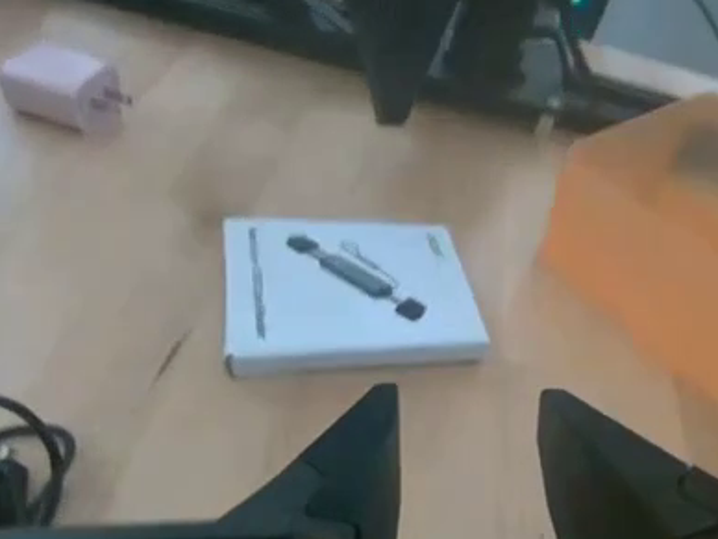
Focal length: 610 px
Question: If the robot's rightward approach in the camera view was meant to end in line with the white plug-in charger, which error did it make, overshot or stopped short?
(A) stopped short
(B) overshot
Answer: (B) overshot

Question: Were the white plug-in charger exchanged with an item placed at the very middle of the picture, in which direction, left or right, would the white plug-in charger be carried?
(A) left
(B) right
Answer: (B) right

